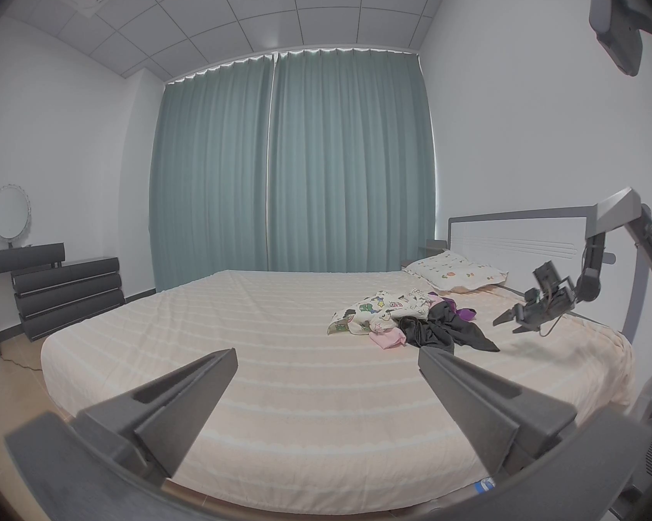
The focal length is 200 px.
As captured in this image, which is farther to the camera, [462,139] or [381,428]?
[462,139]

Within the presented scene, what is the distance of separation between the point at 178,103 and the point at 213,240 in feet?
6.27

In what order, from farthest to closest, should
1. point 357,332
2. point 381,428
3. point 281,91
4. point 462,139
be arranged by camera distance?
point 281,91, point 462,139, point 357,332, point 381,428

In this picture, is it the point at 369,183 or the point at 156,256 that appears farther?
the point at 156,256

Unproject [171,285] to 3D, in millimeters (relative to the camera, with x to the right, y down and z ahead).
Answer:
(-1906, 324, 2093)

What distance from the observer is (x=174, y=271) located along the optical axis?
81.29 inches

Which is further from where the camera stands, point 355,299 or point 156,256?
point 156,256

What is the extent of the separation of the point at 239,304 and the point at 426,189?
1.93m

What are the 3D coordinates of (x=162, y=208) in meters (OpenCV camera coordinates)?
(-1.964, -0.615, 1.947)

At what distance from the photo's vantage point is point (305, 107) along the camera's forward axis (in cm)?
173.5

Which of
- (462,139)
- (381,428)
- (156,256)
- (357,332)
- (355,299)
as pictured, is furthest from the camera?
(156,256)

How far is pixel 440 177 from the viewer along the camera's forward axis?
166.8 centimetres

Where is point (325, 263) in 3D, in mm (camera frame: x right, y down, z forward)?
(-7, 27, 1972)

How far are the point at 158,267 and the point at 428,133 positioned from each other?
3485mm

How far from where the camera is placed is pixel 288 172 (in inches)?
72.86

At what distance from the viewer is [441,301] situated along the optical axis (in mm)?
705

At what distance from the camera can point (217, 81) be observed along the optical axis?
1.69 meters

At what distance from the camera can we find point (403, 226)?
191.3 centimetres

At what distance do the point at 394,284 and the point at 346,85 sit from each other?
2057mm

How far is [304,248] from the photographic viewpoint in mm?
1960

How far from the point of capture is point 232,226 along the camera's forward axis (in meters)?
1.95

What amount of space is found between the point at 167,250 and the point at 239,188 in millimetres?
1213

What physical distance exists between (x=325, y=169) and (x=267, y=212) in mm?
704
